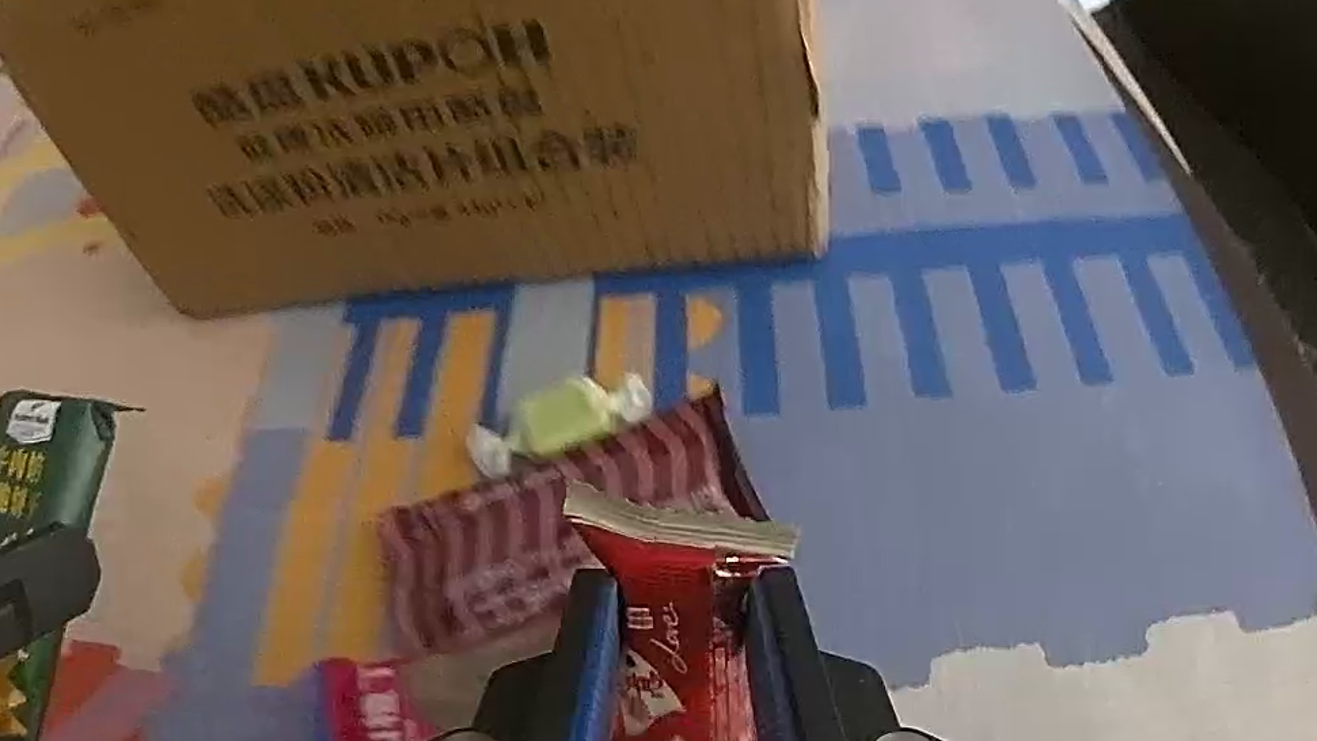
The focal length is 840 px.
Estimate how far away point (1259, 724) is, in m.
0.146
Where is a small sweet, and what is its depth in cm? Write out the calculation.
Pixel: (574, 410)
Opposite edges: (468, 454), (645, 383)
Size in pixels = √((645 - 468)² + (454 - 383)²) = 191 px
True size ≈ 5.1 cm
Distance = focal length · true size / size in pixels = 840 · 5.1 / 191 = 22.4 cm
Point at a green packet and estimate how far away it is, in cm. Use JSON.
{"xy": [46, 448], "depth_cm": 13.4}
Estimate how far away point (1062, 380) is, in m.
0.211
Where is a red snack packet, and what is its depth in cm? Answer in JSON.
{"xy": [680, 570], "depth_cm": 11.1}
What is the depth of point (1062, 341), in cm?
21.8
